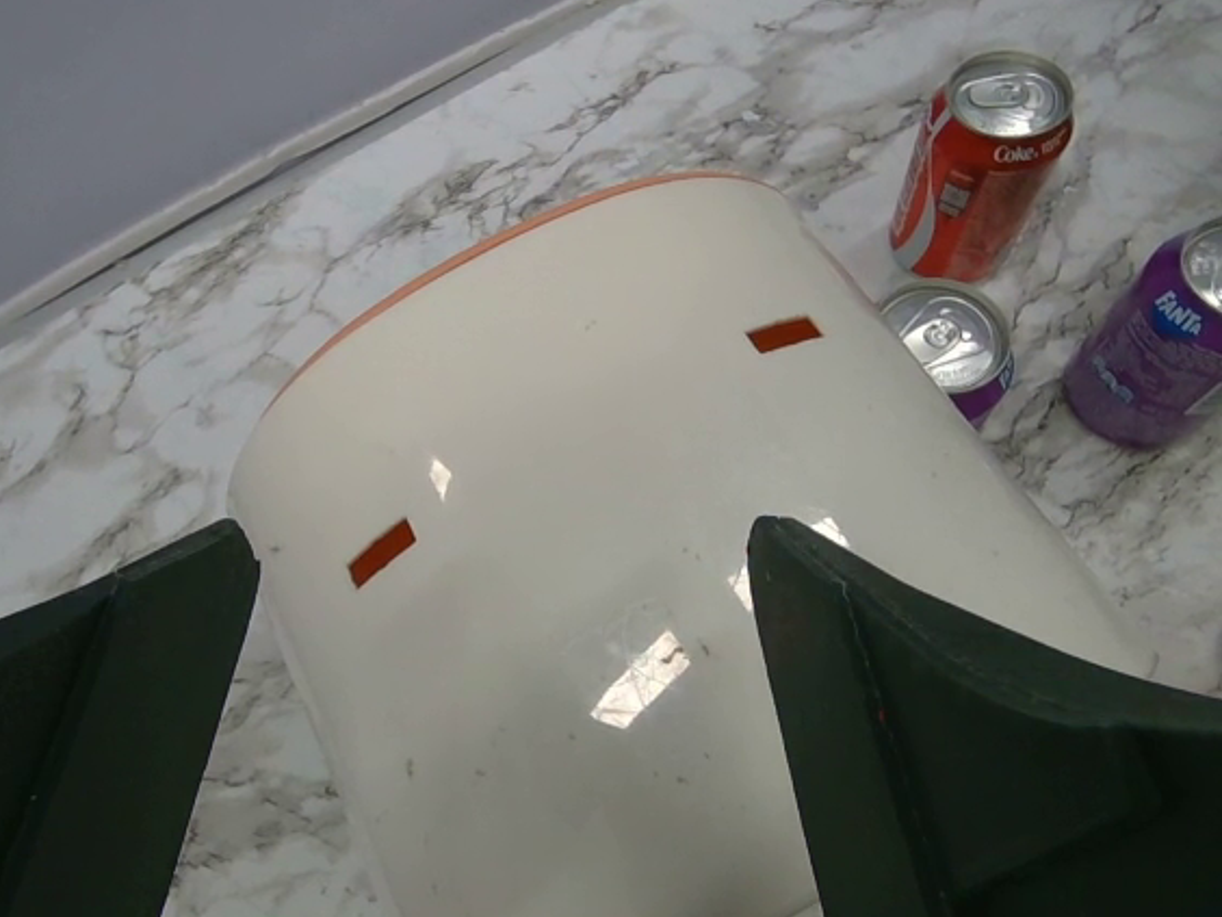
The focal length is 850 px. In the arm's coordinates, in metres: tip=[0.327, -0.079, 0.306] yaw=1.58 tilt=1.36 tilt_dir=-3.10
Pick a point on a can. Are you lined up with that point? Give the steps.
Can: at (997, 126)
Spot straight below the gripper: (540, 606)
Offset right in the image ~ 0.192 m
Offset up in the image ~ 0.243 m
Image right, in the arm's axes = (cos(yaw), sin(yaw)) = (cos(1.58), sin(1.58)) = (-0.009, 1.000)
Image up, in the arm's axes = (-sin(yaw), cos(yaw)) = (-1.000, -0.009)
Move = offset right * image right + offset up * image up = 0.192 * (-0.009, 1.000) + 0.243 * (-1.000, -0.009) = (-0.245, 0.190) m
New position = tip + move = (0.327, -0.079) + (-0.245, 0.190) = (0.082, 0.111) m
Length of the move = sqrt((-0.245)**2 + 0.190**2) = 0.310 m
Lined up (within 0.02 m)? 0.310 >= 0.02, so no
